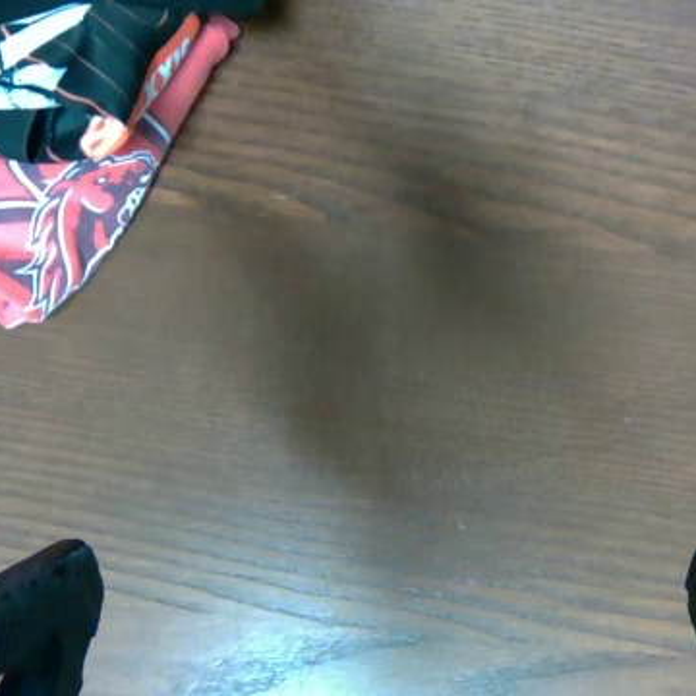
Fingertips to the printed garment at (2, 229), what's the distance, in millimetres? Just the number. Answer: 257
